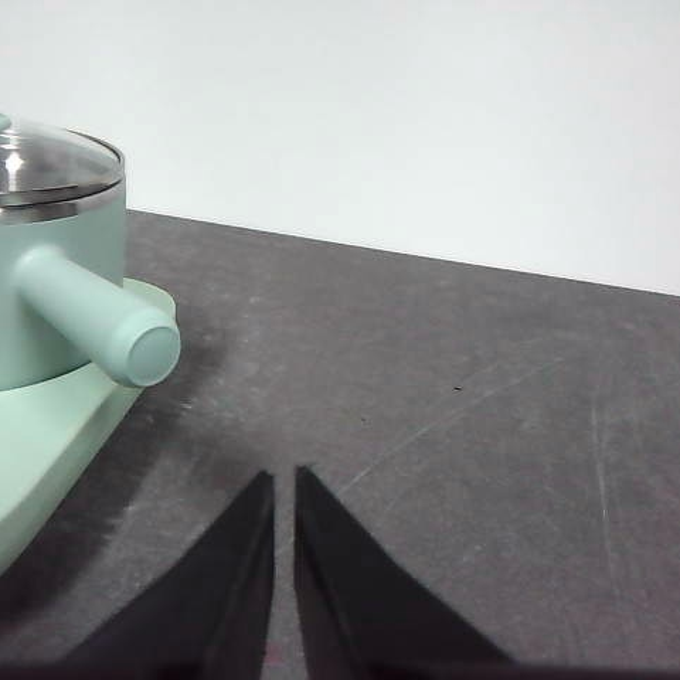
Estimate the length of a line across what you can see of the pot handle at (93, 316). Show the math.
Actual size ≈ 2.9 cm
Edges: (74, 345), (116, 285)
Size in pixels = √((116 - 74)² + (345 - 285)²) = 73 px
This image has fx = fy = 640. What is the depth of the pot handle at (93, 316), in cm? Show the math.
Depth = focal length · actual size / size in pixels = 640 · 2.9 / 73 = 25.4 cm
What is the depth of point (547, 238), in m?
0.696
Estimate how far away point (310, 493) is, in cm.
10.9
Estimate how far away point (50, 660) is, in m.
0.238
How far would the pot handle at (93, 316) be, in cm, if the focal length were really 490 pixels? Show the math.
Depth = focal length · actual size / size in pixels = 490 · 2.9 / 73 = 19.5 cm
